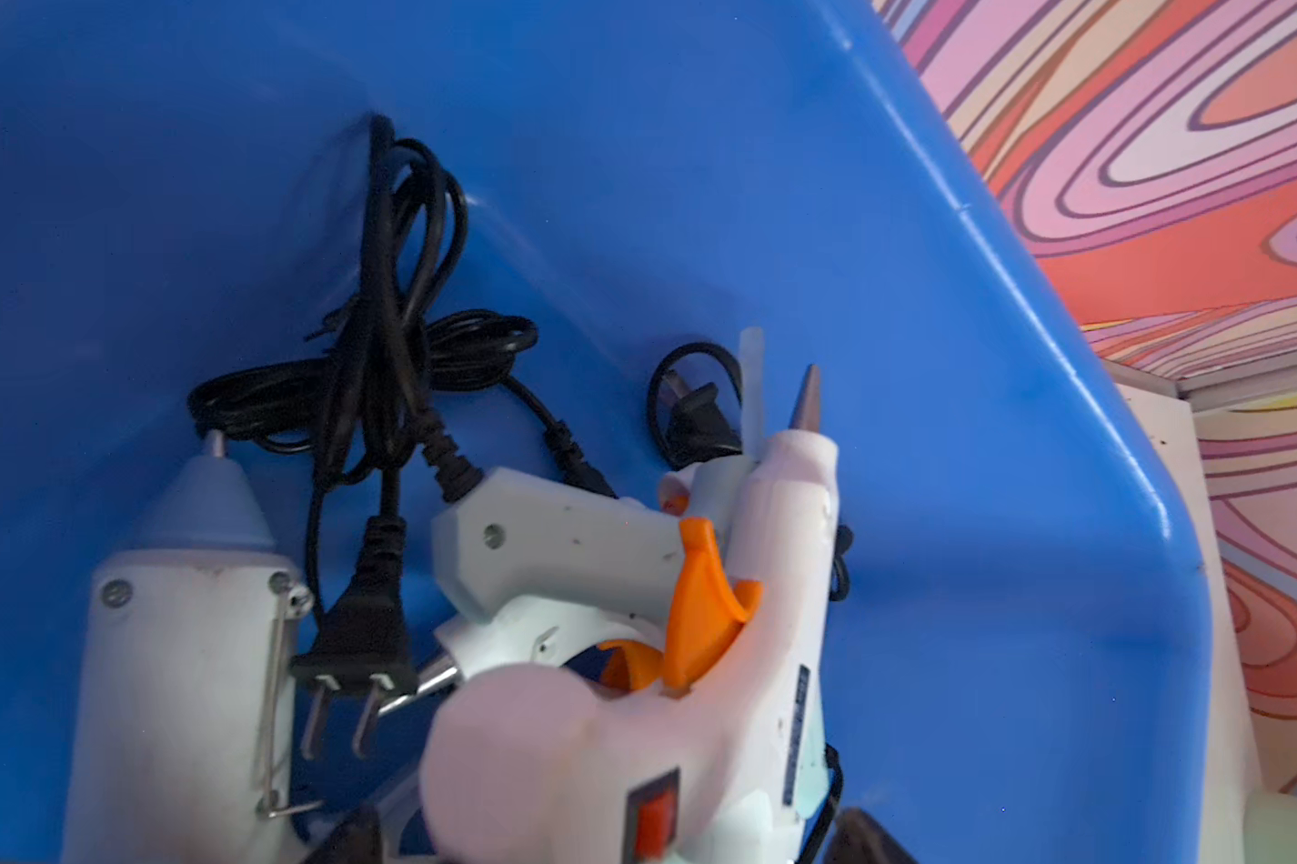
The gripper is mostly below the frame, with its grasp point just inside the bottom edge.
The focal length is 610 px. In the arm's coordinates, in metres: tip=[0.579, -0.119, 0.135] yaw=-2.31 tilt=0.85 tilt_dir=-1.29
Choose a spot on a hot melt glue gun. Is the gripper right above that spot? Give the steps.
Hot melt glue gun: pixel (747, 641)
Going straight down, the gripper lands at: (598, 840)
Offset right in the image: about 0.043 m
Offset up in the image: about 0.028 m
Image right, in the arm's axes = (cos(yaw), sin(yaw)) = (cos(-2.31), sin(-2.31)) = (-0.674, -0.739)
Image up, in the arm's axes = (-sin(yaw), cos(yaw)) = (0.739, -0.674)
Move = offset right * image right + offset up * image up = 0.043 * (-0.674, -0.739) + 0.028 * (0.739, -0.674) = (-0.008, -0.051) m
New position = tip + move = (0.579, -0.119) + (-0.008, -0.051) = (0.571, -0.170) m
Distance to move = sqrt((-0.008)^2 + (-0.051)^2) = 0.052 m
Lined up (within 0.02 m)? 0.052 >= 0.02, so no
